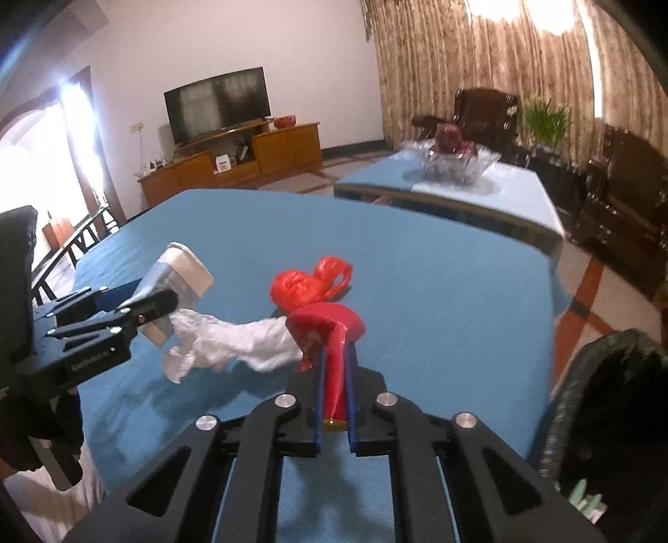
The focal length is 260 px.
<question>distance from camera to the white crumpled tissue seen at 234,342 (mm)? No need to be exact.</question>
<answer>187 millimetres</answer>
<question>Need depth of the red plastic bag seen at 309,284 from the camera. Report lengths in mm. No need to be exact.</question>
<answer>261 millimetres</answer>
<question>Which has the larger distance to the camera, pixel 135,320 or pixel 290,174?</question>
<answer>Pixel 290,174</answer>
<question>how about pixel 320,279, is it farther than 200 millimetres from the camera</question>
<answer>Yes</answer>
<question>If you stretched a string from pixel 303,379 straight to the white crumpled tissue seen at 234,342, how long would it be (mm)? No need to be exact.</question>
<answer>116 millimetres</answer>
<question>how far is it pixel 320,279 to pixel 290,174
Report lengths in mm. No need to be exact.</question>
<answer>2845 millimetres</answer>
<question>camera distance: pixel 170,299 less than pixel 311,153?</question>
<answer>Yes</answer>
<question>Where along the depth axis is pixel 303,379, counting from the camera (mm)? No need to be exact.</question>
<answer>93 millimetres</answer>
